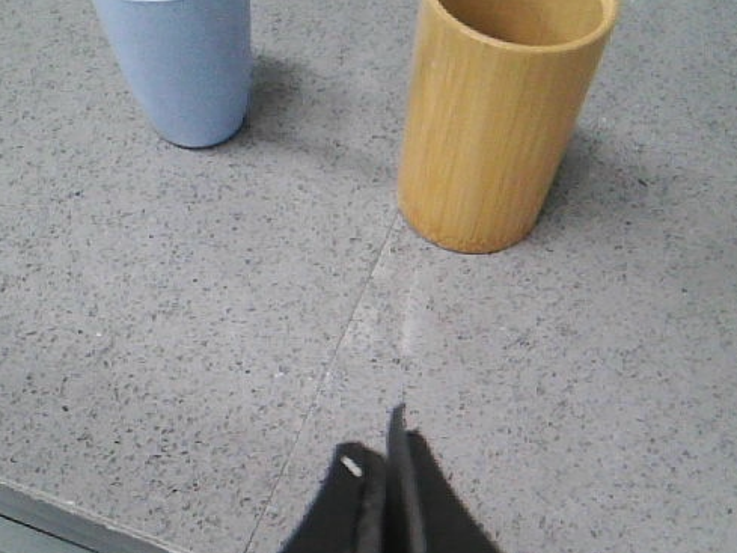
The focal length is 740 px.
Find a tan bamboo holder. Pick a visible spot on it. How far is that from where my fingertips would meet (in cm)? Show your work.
Where the fingertips would meet: at (388, 496), depth ≈ 11.7 cm
Tan bamboo holder: at (516, 23), depth ≈ 35.8 cm
Forward = object depth − fingertip depth = 35.8 − 11.7 = 24.1 cm
Right of the fingertips ≈ 6.8 cm
Down from the fingertips ≈ -16.1 cm
Total distance = √(forward² + right² + down²) = √(24.1² + 6.8² + (-16.1)²) = 29.8 cm
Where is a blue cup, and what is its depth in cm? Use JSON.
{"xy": [181, 45], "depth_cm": 35.4}
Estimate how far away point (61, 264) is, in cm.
37.9
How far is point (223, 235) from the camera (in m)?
0.394
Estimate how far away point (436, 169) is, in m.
0.354
